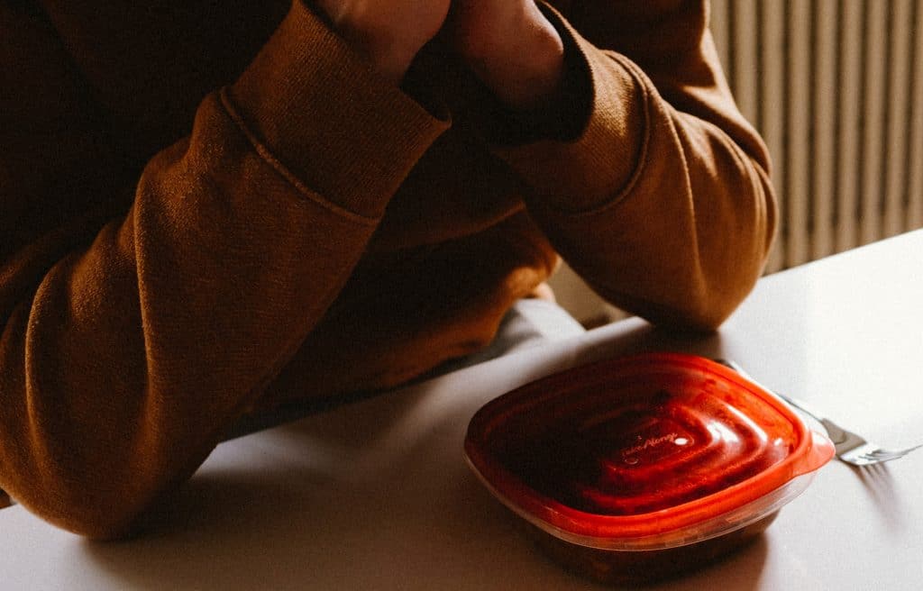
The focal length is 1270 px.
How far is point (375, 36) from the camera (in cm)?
66.2
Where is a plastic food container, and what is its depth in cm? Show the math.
Location: (643, 464)
Edge pixels: (470, 464), (831, 456)
Span in pixels = sqrt((831 - 470)^2 + (464 - 456)^2) = 361 px
Real span ≈ 18.5 cm
Distance from the camera = focal length * real span / span in pixels = 1270 * 18.5 / 361 = 65.1 cm
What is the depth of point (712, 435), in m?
0.660
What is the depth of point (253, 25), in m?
0.828
